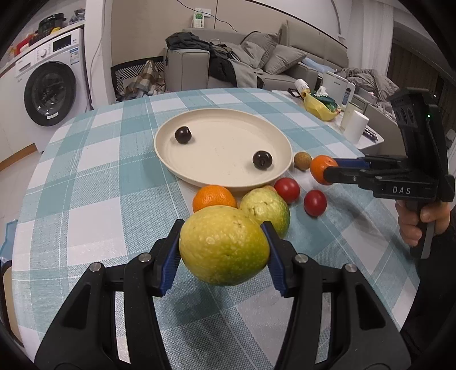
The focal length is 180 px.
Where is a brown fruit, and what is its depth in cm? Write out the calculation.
Position in the image: (302, 161)
Edge pixels: (299, 170), (305, 151)
Apparent span = √((305 − 299)² + (170 − 151)²) = 20 px
Real span ≈ 3.2 cm
Distance from the camera = focal length × real span / apparent span = 180 × 3.2 / 20 = 28.8 cm
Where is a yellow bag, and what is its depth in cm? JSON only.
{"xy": [319, 107], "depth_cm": 69.6}
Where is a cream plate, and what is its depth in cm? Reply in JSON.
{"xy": [222, 148], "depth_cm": 29.0}
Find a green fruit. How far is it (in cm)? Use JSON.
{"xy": [266, 208], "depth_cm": 15.3}
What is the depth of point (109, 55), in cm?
99.6
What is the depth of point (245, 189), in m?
0.208
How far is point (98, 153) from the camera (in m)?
0.255
